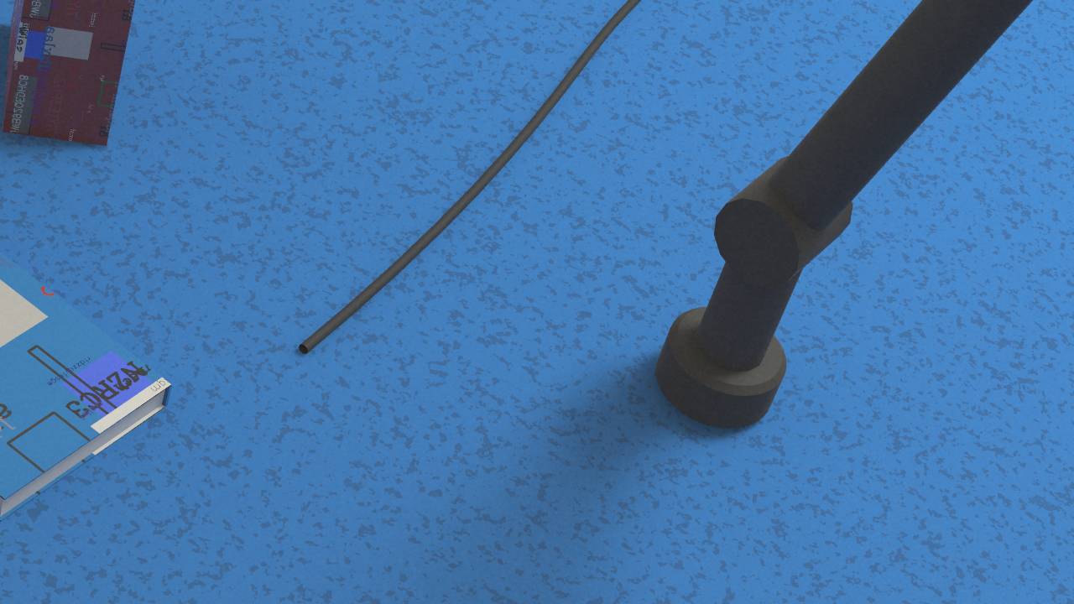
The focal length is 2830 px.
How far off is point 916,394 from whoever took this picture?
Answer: 1.66 meters
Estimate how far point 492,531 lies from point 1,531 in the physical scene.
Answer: 0.26 meters
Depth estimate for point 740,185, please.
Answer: 1.76 meters
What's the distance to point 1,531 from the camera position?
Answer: 1.42 meters
